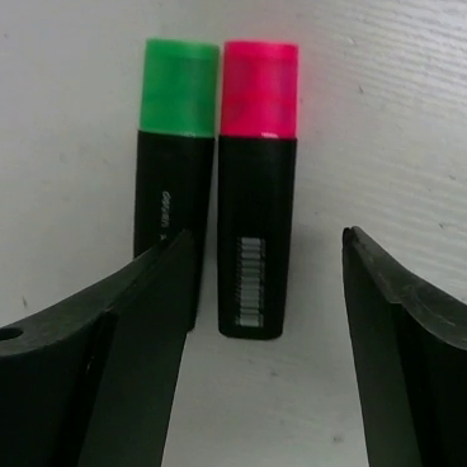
Which direction, right or left as seen in the image, should the green cap near x=180, y=88 be nudged to get it closer to the pink cap near x=260, y=90?
Answer:
right
If the green cap near x=180, y=88 is going to bump into the pink cap near x=260, y=90 by moving sideways, it has to move which way in the picture, left or right?
Answer:
right
